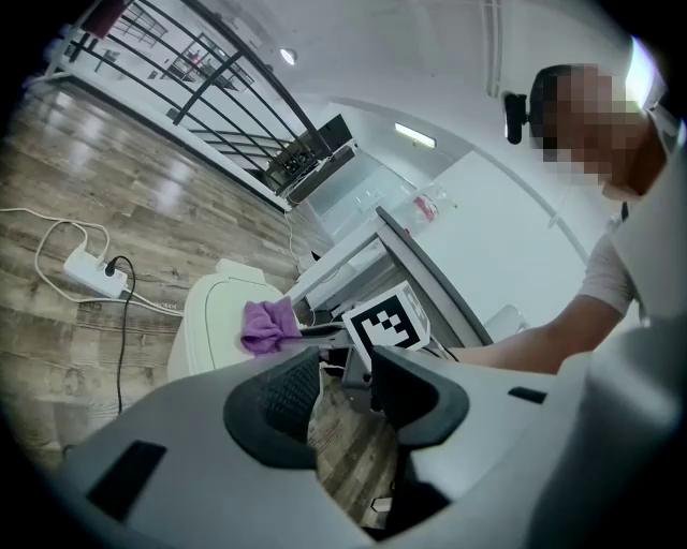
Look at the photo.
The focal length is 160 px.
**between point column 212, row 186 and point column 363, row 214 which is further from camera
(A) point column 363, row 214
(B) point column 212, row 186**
(A)

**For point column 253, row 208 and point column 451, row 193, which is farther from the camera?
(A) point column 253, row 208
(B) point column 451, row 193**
(A)

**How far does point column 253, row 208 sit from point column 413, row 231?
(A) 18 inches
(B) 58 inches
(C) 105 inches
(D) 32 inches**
(B)

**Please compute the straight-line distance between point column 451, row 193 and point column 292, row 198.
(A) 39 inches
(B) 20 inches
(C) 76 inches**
(C)

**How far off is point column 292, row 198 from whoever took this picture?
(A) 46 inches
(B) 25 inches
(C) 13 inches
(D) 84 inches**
(D)

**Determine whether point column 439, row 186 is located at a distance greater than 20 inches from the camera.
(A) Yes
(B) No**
(A)

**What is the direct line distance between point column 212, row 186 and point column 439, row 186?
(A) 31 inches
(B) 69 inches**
(B)

